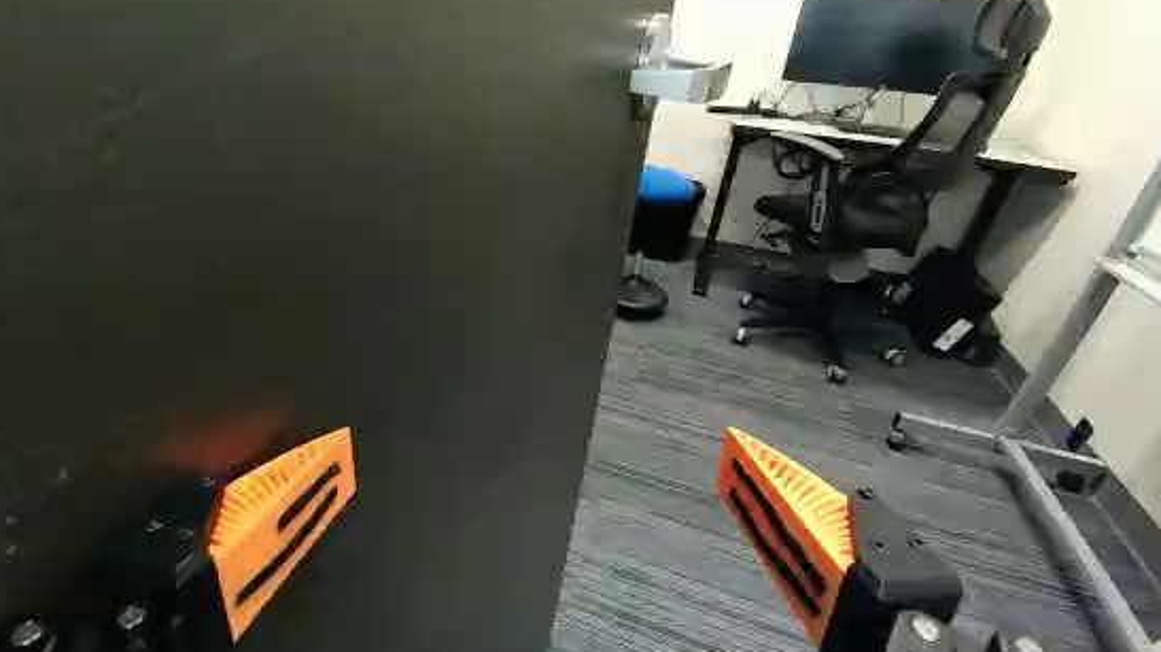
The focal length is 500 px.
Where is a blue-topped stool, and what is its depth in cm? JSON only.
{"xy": [671, 196], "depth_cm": 188.9}
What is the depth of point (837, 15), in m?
2.022
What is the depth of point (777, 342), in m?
2.087
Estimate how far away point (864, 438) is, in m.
1.581
